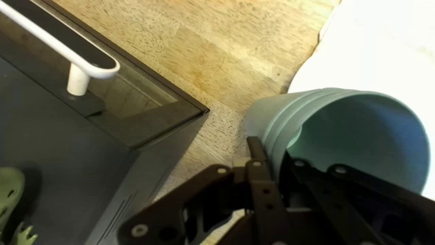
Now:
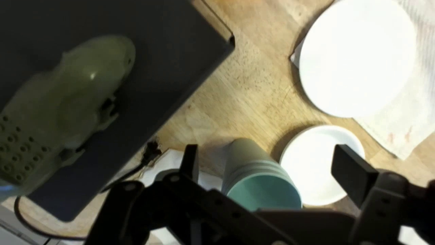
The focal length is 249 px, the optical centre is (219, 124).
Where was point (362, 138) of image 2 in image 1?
hidden
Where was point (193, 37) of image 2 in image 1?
[91, 145]
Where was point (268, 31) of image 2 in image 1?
[249, 94]
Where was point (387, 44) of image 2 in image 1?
[394, 81]
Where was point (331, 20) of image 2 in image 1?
[314, 70]
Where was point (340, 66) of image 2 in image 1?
hidden
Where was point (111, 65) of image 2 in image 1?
out of view
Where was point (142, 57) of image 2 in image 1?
[49, 172]
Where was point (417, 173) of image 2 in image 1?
out of view
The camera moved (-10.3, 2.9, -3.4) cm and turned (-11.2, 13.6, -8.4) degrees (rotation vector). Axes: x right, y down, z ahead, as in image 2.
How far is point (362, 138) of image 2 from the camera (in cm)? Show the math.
In image 1: hidden, so can't triangulate
Estimated depth ~ 42.4 cm
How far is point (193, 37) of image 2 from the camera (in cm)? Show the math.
In image 1: (91, 145)
Lens distortion: small
Without the rotation = (91, 145) rotated by (11.2, -13.6, 8.4) degrees = (4, 68)
Parallax in x = 4 - 193 = -189 px
Pixels from centre = 4 - 219 = -215 px
Depth = (focal length * move right - pixels from centre * move ahead) / parallax = (249 * (-10.3) - (-215) * (-3.4)) / (-189) = (-2564.7 - 731) / (-189) = -3295.7 / (-189) = 17.4 cm
